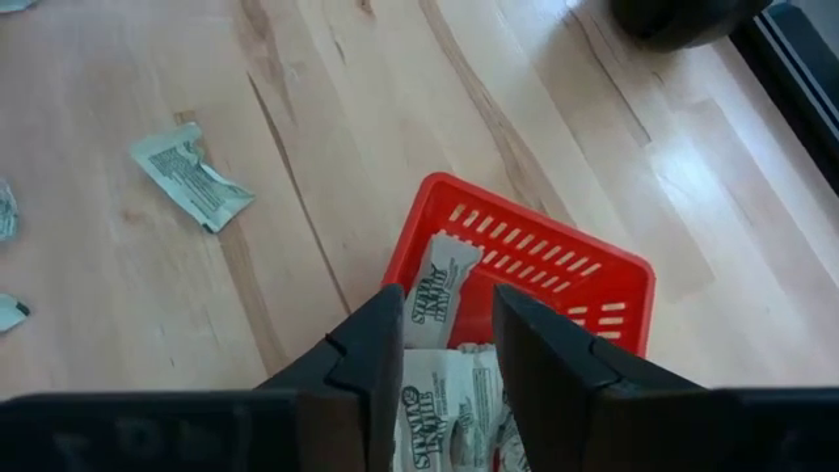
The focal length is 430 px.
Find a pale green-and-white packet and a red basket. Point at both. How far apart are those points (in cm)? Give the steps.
Pale green-and-white packet: at (167, 152), depth ≈ 20.8 cm
Red basket: at (593, 281), depth ≈ 20.4 cm
Offset across the image ≈ 21.6 cm
Depth offset = 20.8 − 20.4 = 0.4 cm
Distance = √(offset across the image² + depth offset²) = √(21.6² + 0.4²) = 21.6 cm
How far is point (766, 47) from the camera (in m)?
0.322
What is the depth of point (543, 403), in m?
0.079
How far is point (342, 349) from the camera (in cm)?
7.0
